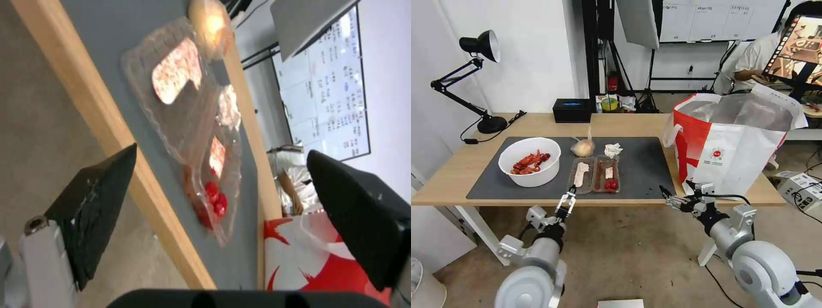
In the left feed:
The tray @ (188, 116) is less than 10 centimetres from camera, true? No.
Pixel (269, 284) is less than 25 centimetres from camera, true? No.
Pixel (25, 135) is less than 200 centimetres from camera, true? Yes.
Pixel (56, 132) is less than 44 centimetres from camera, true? No.
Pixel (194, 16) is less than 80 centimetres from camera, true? Yes.
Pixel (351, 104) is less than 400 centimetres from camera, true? Yes.
